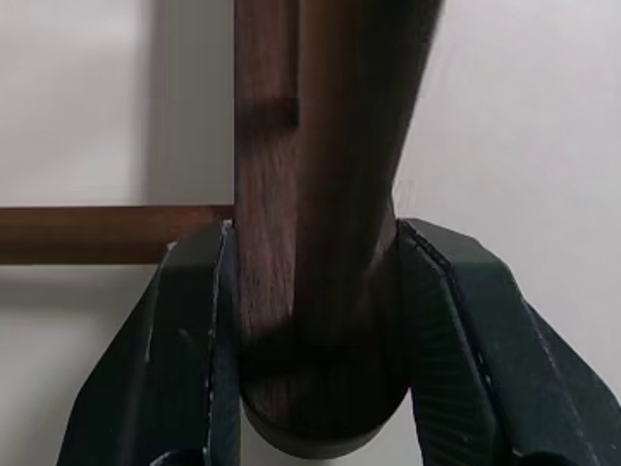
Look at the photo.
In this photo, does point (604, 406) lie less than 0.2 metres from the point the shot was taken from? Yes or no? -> yes
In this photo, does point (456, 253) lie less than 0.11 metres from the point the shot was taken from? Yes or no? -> yes
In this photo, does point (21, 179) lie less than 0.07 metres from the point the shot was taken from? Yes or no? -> no
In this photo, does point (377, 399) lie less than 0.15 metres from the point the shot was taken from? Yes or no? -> yes
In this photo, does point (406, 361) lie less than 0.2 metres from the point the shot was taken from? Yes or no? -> yes
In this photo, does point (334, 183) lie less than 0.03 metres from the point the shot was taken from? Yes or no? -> no
